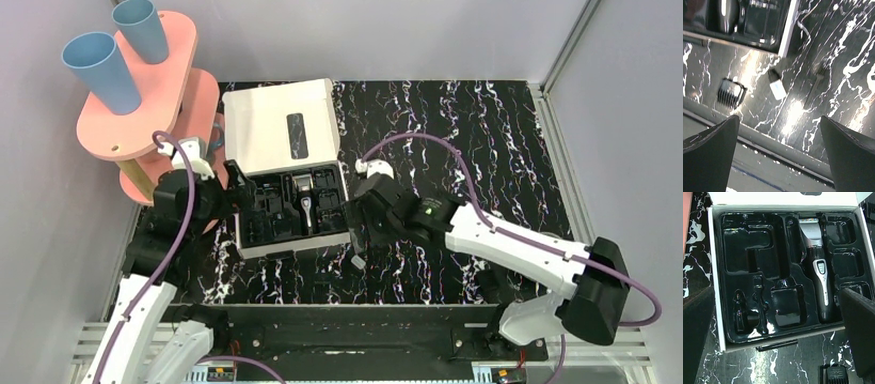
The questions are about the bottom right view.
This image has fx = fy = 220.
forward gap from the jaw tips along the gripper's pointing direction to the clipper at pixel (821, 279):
13.0 centimeters.
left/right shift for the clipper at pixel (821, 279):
Right 6.9 centimeters.
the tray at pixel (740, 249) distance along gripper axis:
17.5 centimeters.
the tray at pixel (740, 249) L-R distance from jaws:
Left 6.6 centimeters.
